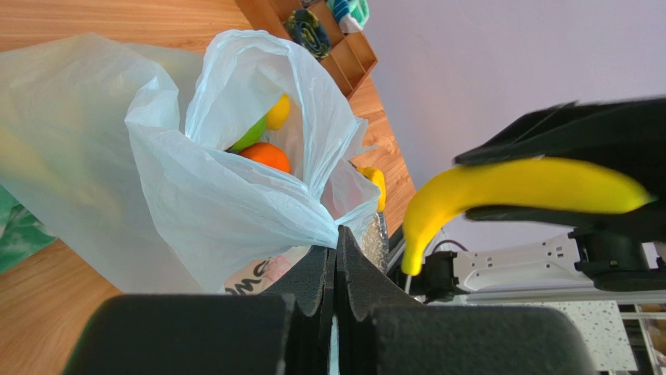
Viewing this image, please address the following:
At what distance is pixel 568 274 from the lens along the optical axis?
1.523 ft

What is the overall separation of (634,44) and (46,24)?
0.889 meters

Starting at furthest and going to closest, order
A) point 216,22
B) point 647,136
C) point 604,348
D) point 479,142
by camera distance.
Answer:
1. point 604,348
2. point 479,142
3. point 216,22
4. point 647,136

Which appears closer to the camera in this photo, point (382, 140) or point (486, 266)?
point (486, 266)

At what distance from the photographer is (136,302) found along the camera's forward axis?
0.033 m

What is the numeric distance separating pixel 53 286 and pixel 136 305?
0.352 m

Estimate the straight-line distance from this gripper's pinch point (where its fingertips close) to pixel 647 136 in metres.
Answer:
0.178

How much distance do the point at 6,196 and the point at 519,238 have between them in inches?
37.87

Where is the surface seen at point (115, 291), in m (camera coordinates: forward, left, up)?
(0.325, 0.216, -0.098)

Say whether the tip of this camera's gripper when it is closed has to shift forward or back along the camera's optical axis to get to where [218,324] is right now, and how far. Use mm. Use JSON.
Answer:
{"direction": "back", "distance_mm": 118}

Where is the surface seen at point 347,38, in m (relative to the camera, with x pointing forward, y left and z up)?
(0.695, -0.021, 0.313)

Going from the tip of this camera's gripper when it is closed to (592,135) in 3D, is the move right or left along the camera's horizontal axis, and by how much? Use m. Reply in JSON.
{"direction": "right", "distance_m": 0.149}

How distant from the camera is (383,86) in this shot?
2.863 feet

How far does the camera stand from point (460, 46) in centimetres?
75.9

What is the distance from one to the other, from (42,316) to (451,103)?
807mm

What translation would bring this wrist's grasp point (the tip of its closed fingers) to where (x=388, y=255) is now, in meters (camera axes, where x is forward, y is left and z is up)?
(0.587, -0.111, -0.123)

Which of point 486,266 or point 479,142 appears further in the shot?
point 479,142

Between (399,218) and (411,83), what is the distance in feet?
1.107

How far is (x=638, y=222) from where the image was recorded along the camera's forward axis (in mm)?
195

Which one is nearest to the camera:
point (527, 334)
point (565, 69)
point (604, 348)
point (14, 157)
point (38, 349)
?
point (527, 334)

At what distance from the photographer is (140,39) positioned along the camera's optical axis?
15.91 inches

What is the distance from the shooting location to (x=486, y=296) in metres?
0.944

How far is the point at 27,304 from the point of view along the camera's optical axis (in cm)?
27.6

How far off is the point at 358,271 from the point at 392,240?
26.41 inches

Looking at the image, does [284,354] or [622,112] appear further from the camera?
[622,112]

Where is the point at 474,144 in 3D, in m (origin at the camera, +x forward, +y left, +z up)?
(0.822, -0.334, 0.113)

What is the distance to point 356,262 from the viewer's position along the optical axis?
3.90 inches
